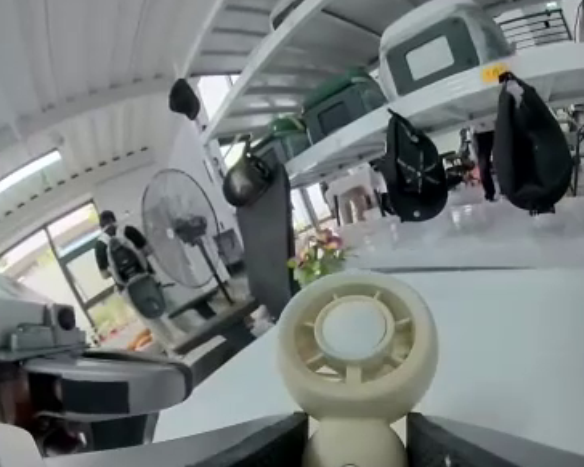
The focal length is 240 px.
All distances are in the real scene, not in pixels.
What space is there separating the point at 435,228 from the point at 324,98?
60.8 cm

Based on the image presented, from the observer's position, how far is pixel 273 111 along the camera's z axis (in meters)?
1.395

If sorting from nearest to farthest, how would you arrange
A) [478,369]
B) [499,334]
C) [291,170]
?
[478,369]
[499,334]
[291,170]

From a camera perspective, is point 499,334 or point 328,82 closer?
point 499,334

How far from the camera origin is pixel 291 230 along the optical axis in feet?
2.570

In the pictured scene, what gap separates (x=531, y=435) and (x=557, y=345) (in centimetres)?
11.7

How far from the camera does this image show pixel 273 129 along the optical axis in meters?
1.074

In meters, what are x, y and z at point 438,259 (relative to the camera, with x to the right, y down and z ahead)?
(0.386, 0.054, 0.569)

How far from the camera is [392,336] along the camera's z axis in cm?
8.3

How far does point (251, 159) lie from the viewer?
0.901 m

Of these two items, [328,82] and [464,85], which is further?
[328,82]

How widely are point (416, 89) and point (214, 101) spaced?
4877mm

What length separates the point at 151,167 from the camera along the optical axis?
4.256 metres

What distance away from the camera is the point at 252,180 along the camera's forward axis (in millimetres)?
921

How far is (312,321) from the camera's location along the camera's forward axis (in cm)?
9.9

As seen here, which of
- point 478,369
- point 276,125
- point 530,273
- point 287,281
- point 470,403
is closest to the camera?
point 470,403

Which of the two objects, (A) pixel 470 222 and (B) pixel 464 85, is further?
(A) pixel 470 222

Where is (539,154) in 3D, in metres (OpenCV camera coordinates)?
(0.409, -0.172, 0.293)

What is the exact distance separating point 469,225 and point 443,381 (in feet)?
2.253

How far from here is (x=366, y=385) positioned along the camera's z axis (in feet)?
0.238

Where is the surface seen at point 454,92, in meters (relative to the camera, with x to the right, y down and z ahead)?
(0.315, -0.321, 0.428)

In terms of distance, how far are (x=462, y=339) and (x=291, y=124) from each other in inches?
41.99

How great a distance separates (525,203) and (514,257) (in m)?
0.149
